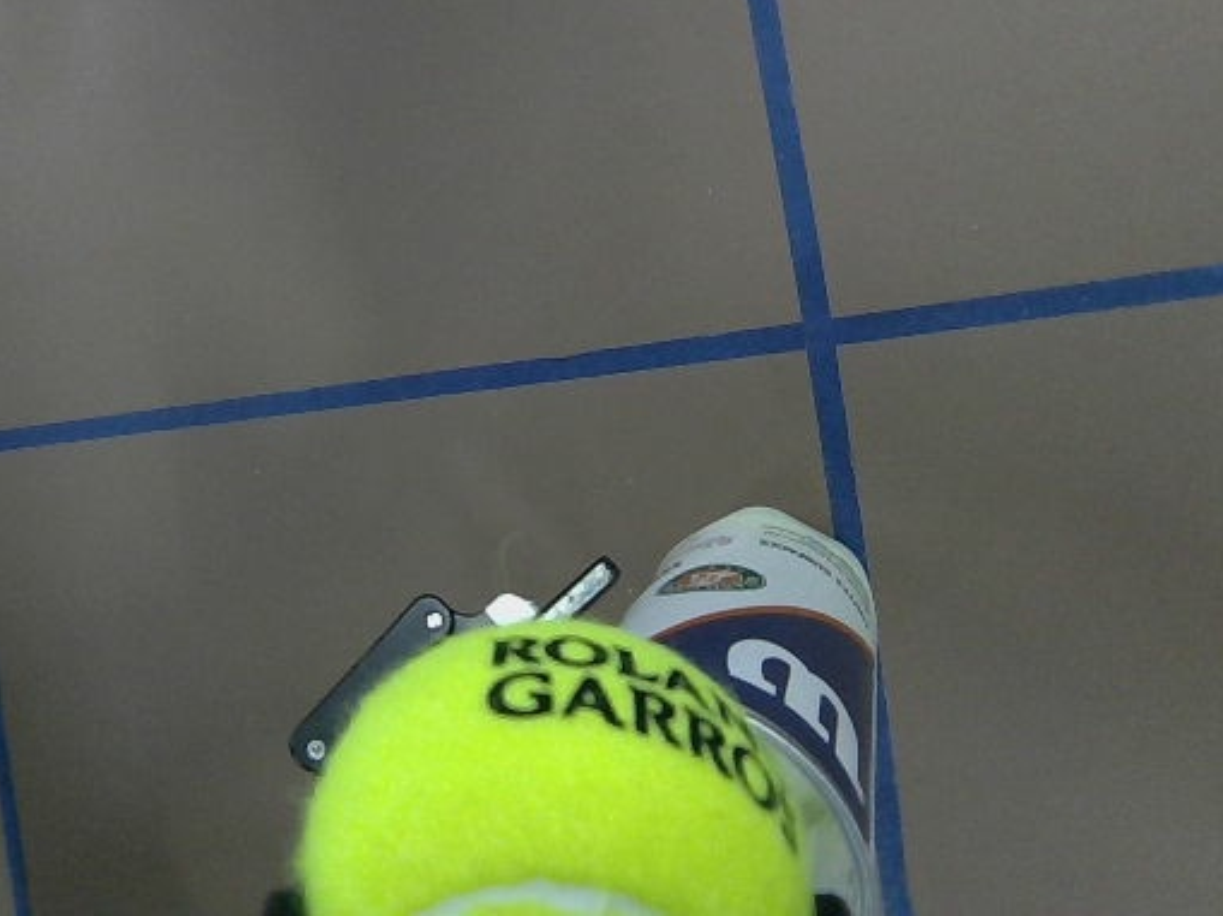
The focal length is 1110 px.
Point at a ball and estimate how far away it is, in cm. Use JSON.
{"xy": [541, 770], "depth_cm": 13.1}
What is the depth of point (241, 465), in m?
0.483
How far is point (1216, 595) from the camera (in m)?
0.359
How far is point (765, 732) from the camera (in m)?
0.214
